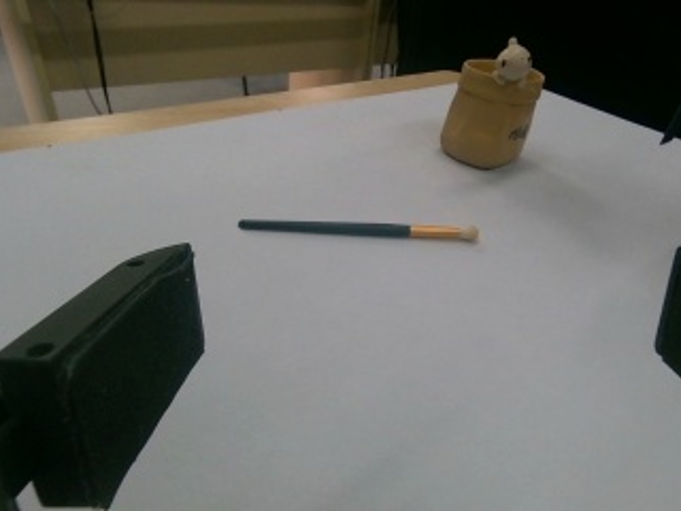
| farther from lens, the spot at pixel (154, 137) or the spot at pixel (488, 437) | spot at pixel (154, 137) |
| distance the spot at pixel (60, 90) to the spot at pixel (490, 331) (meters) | 1.557 |
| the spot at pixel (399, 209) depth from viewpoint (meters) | 0.337 |
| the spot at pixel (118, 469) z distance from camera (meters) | 0.068 |
